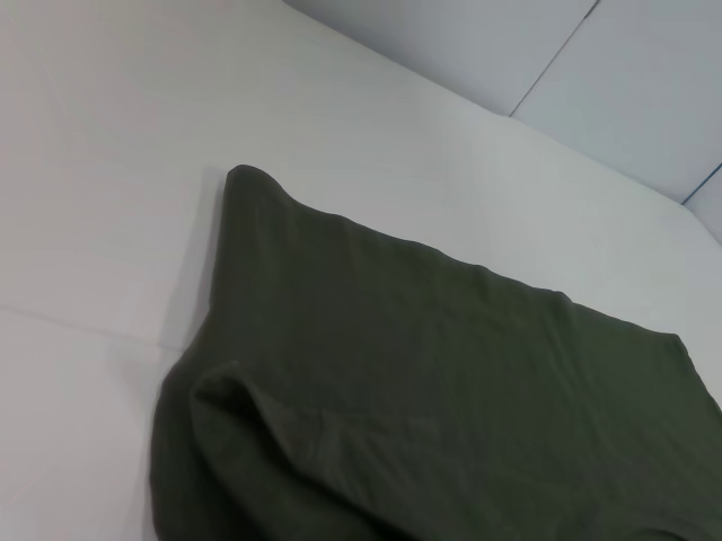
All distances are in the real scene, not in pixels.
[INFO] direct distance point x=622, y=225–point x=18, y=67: 68.5 centimeters
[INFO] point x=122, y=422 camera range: 28.1 centimeters
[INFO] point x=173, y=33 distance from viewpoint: 56.6 centimeters
